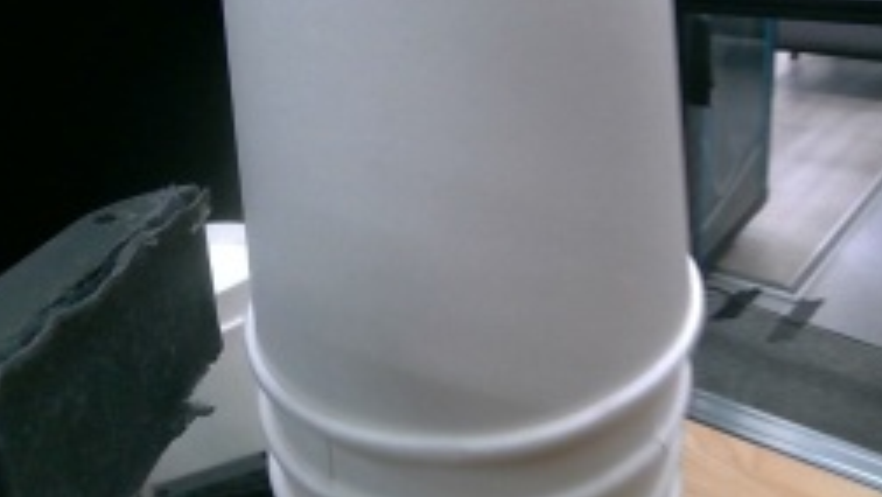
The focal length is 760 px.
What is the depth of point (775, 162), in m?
2.615
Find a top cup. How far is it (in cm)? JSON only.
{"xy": [460, 99], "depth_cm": 10.2}
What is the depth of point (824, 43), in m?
3.075
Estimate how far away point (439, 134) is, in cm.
10.3
